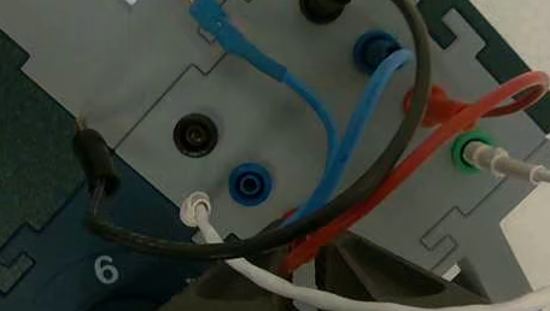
Operator: Can you estimate how far pixel (310, 180) is from pixel (241, 101) in centimetres? No need to be exact.
Robot: 3
Operator: How far away from the viewer does pixel (393, 301) sit in centimetres? No need to be exact.
Robot: 9
Operator: How far away from the viewer does pixel (398, 93) sit in centimetres? No need to be exact.
Robot: 16
Operator: please estimate depth for pixel (490, 124)
Report lengths in centimetres. No need to be exact.
Robot: 16
